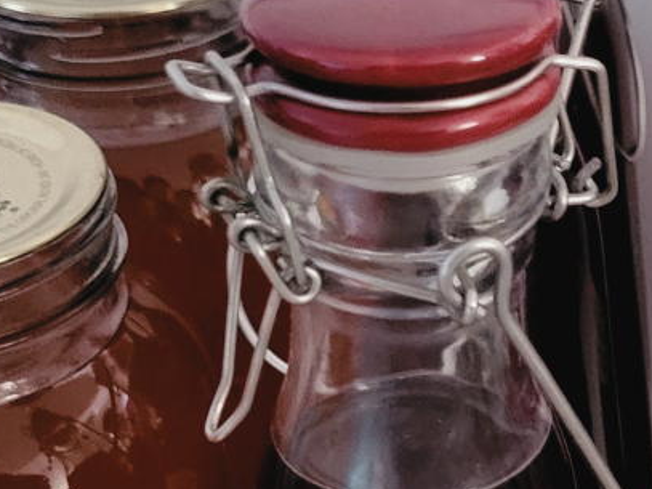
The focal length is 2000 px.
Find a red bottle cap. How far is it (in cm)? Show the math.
Position in the image: (402, 40)
Edges: (247, 37), (553, 47)
Size in pixels = sqrt((553 - 247)^2 + (47 - 37)^2) = 306 px
True size ≈ 4.4 cm
Distance = focal length * true size / size in pixels = 2000 * 4.4 / 306 = 28.8 cm
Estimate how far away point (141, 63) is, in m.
0.41
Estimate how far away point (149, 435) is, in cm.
39.0
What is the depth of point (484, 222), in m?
0.30
